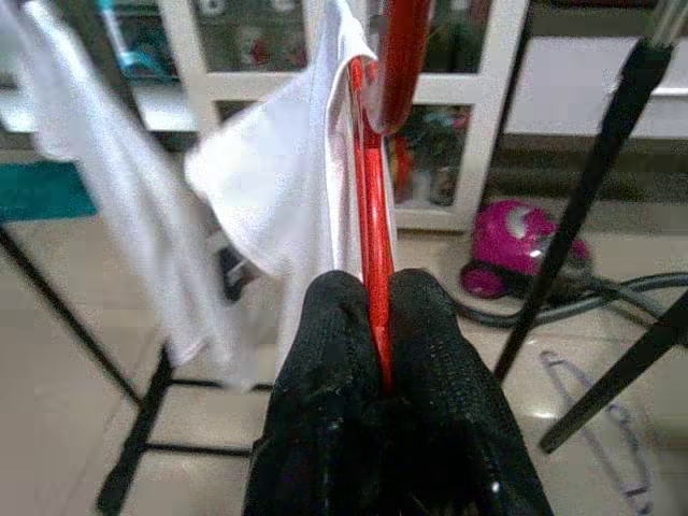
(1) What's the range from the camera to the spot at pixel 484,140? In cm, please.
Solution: around 99 cm
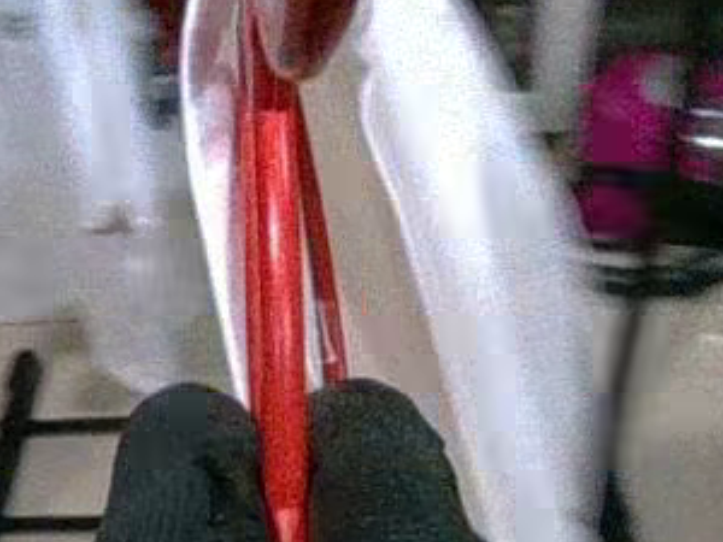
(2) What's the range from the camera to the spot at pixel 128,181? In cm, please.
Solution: around 63 cm
